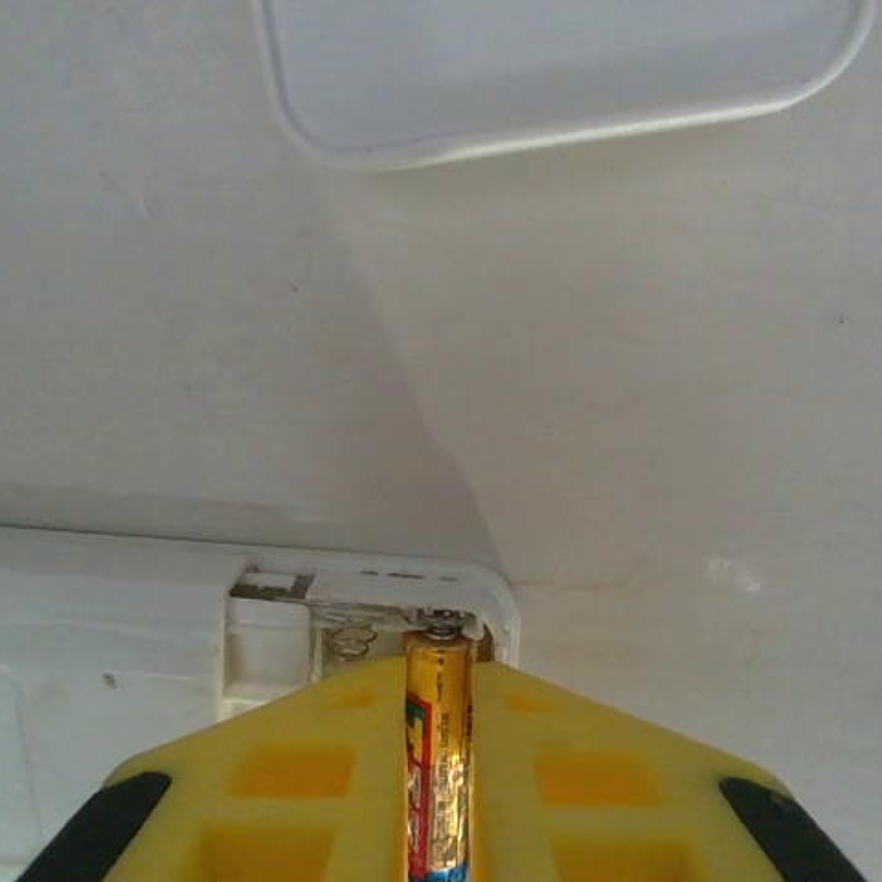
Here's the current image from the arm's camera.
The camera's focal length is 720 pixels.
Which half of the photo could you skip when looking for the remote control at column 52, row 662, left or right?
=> Right.
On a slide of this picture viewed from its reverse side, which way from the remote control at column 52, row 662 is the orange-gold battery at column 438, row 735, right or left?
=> Left.
